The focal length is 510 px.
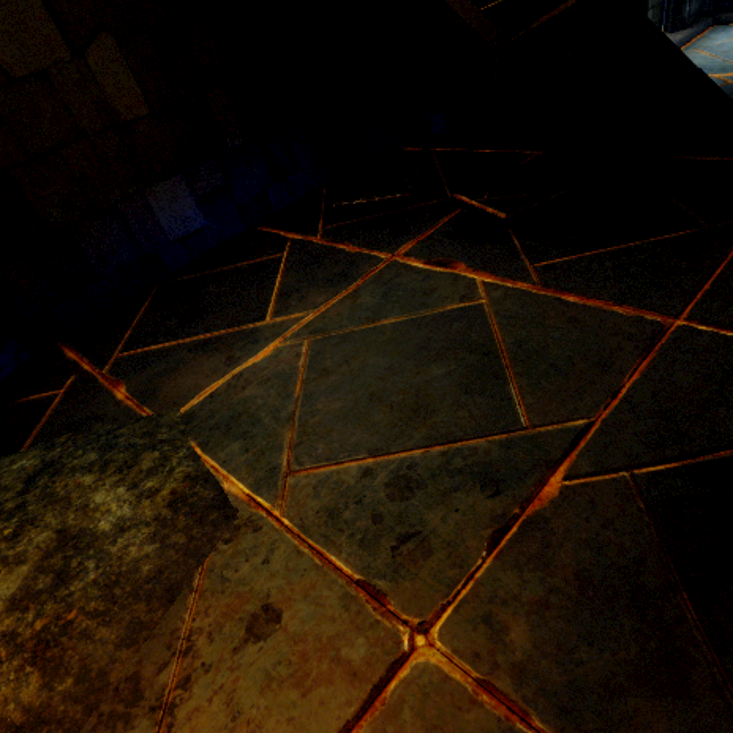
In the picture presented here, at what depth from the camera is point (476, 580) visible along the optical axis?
7.66 feet

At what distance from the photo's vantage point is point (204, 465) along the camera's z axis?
3.53 metres

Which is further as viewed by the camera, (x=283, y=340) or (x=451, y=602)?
(x=283, y=340)

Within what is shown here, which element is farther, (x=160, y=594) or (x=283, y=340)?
(x=283, y=340)

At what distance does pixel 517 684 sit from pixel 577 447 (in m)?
1.34

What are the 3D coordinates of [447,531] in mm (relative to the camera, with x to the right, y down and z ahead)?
(437, 881, 2590)

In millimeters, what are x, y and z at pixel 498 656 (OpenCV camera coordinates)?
(572, 1254, 2035)

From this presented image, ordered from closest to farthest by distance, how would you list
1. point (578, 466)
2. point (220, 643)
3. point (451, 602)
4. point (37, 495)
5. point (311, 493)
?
1. point (451, 602)
2. point (220, 643)
3. point (578, 466)
4. point (311, 493)
5. point (37, 495)

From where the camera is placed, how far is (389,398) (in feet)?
11.7

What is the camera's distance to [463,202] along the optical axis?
5.65m

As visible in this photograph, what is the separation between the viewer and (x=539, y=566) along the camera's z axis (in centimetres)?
230

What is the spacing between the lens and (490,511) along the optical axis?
8.59ft

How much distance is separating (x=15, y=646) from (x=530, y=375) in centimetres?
333

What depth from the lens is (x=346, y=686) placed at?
211 cm

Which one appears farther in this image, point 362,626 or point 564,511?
point 564,511

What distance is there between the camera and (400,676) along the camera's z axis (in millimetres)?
2078

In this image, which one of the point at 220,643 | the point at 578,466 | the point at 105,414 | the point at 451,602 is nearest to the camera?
the point at 451,602

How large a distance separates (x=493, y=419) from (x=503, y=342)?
0.81 metres

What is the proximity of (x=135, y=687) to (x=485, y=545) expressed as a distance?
1.86m

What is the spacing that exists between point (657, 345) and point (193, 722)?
341 cm

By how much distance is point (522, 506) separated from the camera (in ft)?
8.49

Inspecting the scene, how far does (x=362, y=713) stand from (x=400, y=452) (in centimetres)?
148

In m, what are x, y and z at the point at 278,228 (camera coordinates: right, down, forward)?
(-1.09, -1.72, 6.74)
